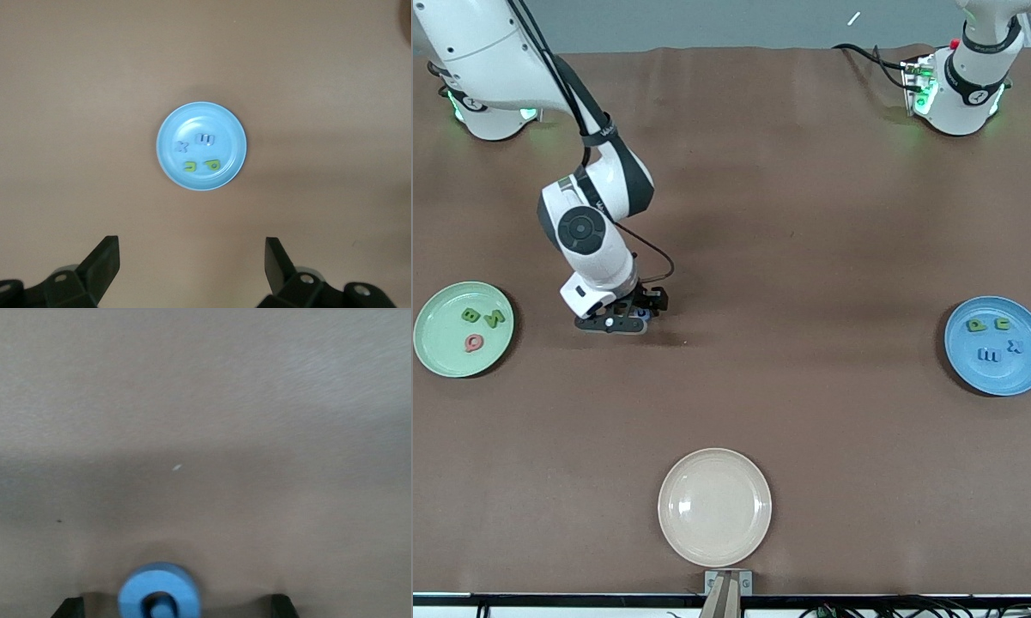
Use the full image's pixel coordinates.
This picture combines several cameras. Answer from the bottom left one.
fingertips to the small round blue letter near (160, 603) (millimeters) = 23
